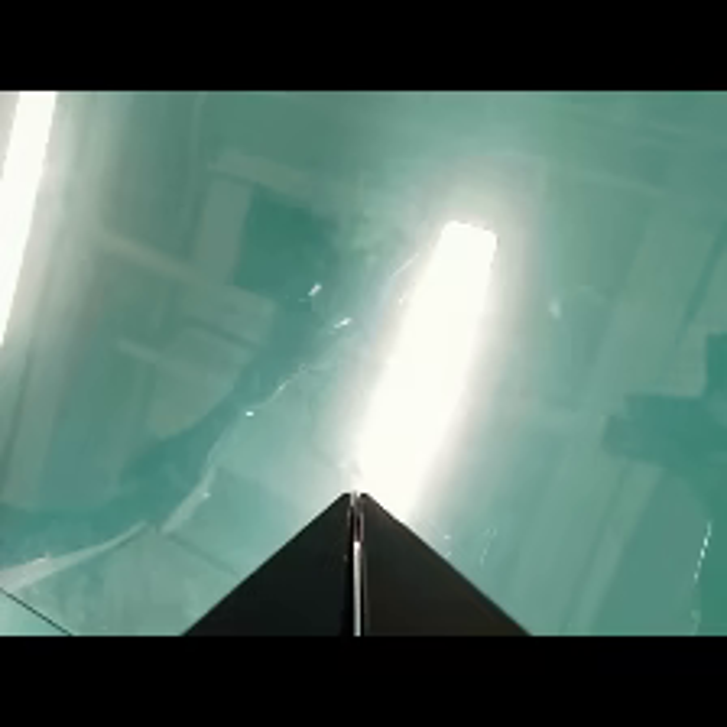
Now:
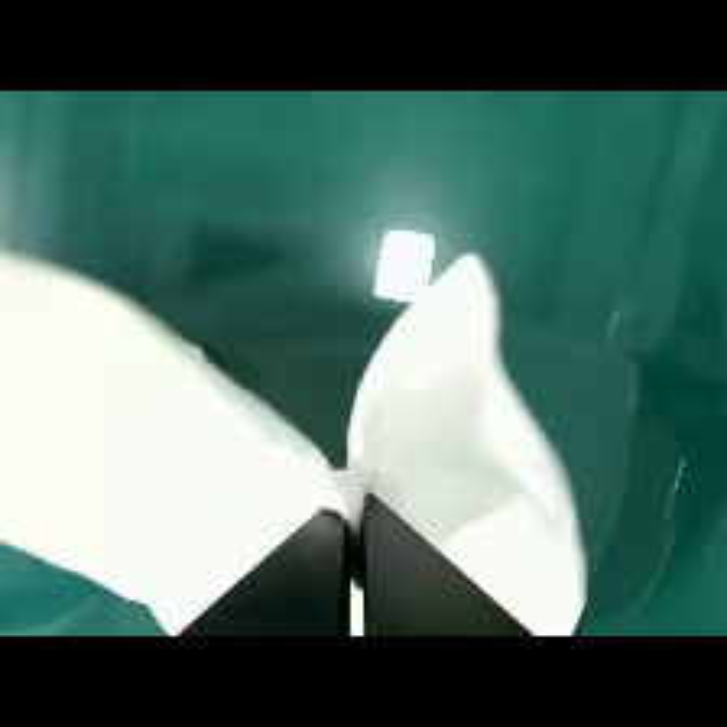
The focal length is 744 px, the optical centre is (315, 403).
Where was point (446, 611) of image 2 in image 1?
on the gripper
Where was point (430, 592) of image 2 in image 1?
on the gripper
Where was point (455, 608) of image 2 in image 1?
on the gripper
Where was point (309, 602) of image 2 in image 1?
on the gripper
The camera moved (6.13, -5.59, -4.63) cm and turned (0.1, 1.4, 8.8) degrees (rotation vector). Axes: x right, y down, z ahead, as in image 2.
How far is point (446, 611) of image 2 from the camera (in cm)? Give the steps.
Match in image 1: it moves with the camera, so can't triangulate
Depth ≈ 11.1 cm
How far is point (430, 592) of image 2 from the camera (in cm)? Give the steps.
Match in image 1: it moves with the camera, so can't triangulate
Depth ≈ 11.8 cm
